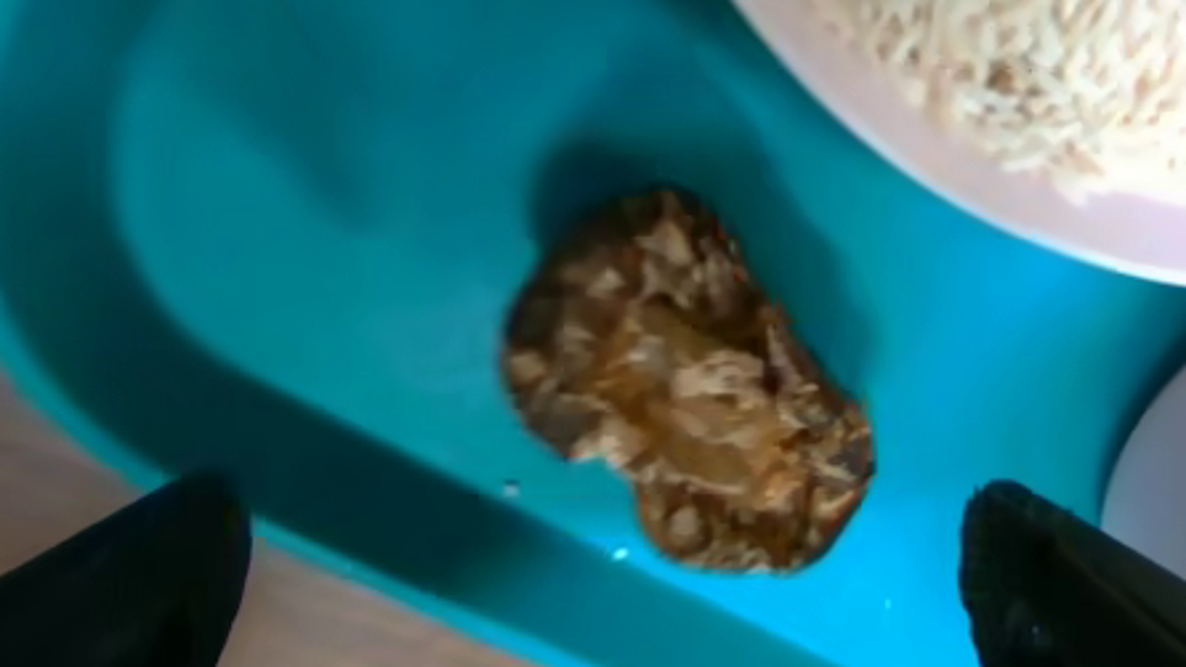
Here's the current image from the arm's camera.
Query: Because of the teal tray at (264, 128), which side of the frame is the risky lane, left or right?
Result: left
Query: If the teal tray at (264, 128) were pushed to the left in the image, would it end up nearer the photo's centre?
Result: no
